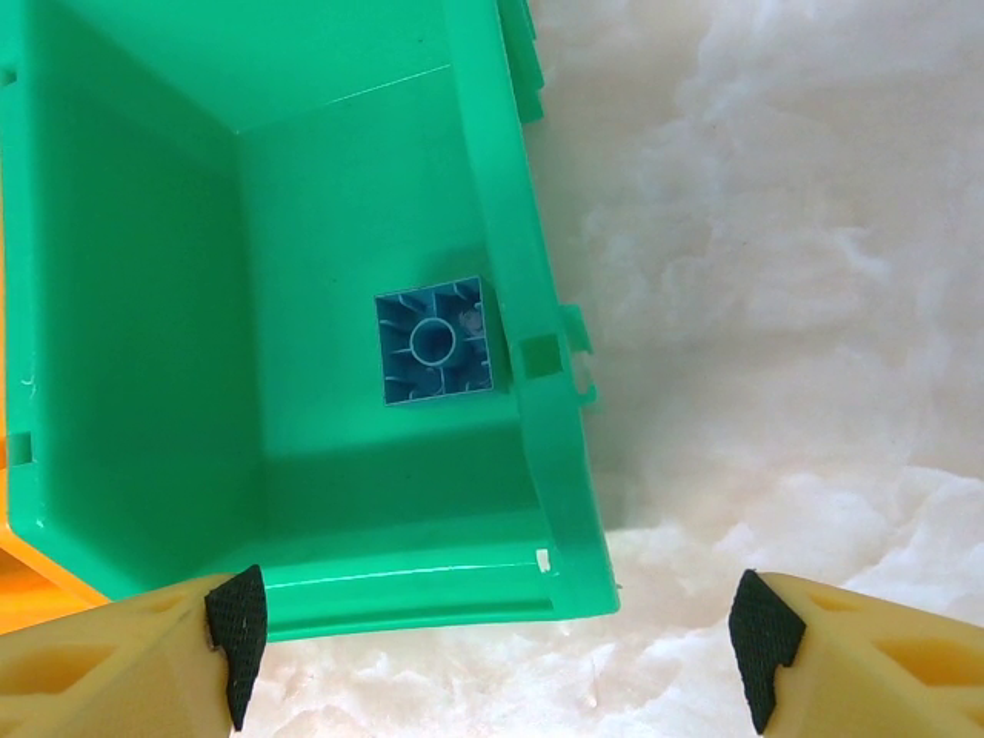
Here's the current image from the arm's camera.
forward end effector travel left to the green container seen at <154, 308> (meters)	0.084
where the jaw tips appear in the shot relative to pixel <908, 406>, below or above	below
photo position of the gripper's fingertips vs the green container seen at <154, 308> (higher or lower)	lower
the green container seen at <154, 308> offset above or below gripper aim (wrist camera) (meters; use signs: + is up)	0.019
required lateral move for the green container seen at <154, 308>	left
